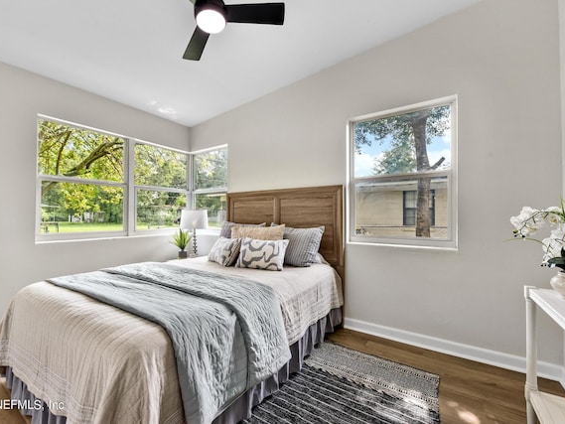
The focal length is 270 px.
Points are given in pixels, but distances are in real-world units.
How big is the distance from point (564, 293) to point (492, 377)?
3.70 feet

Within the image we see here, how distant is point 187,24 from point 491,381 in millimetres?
3555

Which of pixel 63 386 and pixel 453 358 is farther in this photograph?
pixel 453 358

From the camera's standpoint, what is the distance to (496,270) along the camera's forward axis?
2220 millimetres

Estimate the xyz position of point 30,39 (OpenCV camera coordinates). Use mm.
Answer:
(-2115, -1447, 2186)

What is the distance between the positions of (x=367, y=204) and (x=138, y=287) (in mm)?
2250

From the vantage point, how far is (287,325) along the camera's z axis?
6.29 feet

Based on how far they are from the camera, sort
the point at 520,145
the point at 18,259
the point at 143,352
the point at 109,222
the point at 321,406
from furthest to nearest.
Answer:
the point at 109,222, the point at 18,259, the point at 520,145, the point at 321,406, the point at 143,352

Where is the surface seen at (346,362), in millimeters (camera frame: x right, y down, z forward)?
(503, 1209, 2197)

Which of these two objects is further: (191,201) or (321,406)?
(191,201)

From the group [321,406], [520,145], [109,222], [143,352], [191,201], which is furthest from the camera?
[191,201]

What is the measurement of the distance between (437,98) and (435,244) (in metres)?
1.31

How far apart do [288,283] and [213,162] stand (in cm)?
271

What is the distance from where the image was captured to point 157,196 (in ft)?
13.1

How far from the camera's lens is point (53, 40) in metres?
2.22

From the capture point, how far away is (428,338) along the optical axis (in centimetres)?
247

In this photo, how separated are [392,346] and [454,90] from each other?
7.57 feet

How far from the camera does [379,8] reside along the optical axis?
7.38 ft

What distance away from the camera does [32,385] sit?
1.37 metres

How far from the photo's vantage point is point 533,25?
2.10 m

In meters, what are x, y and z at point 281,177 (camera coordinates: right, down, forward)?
(-0.02, -0.43, 3.36)

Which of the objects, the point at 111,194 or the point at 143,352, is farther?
the point at 111,194

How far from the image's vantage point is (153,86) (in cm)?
307
